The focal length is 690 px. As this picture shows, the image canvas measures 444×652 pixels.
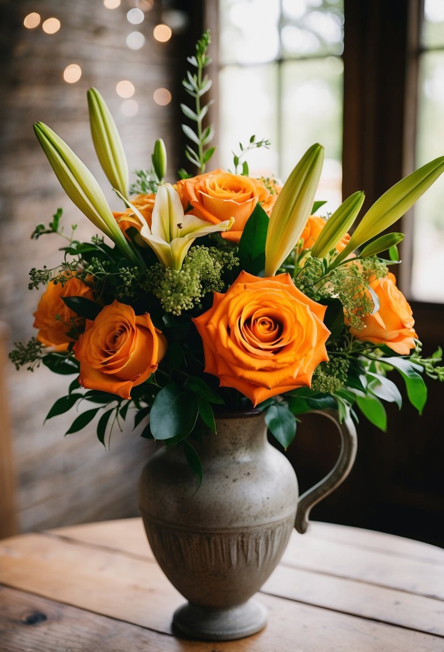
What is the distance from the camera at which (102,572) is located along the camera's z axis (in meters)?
1.16

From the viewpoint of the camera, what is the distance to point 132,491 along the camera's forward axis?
2.63m

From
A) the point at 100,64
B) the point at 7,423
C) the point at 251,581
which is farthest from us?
the point at 100,64

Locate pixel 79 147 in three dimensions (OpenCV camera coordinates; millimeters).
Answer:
(-465, -581, 2268)

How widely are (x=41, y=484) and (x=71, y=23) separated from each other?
1.47 m

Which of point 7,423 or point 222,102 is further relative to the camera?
point 222,102

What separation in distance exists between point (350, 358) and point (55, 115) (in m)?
1.60

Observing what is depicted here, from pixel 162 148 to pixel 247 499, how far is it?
502 mm

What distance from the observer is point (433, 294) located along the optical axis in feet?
7.72

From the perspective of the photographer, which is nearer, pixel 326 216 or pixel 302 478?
pixel 326 216

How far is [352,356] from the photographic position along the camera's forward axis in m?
0.92

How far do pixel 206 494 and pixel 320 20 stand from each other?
2.00 meters

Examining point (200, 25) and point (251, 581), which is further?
point (200, 25)

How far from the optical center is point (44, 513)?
88.4 inches

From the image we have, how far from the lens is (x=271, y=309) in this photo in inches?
30.2

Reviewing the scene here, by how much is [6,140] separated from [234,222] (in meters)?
1.40

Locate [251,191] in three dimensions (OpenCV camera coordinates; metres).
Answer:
(0.04, -0.16, 0.85)

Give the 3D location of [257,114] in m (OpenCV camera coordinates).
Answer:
(0.14, -0.80, 2.63)

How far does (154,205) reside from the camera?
0.83 m

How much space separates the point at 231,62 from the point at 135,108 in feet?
1.42

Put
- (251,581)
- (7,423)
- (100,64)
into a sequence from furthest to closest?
(100,64) → (7,423) → (251,581)

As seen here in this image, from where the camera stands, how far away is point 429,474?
2379 millimetres

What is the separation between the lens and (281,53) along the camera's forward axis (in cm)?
252
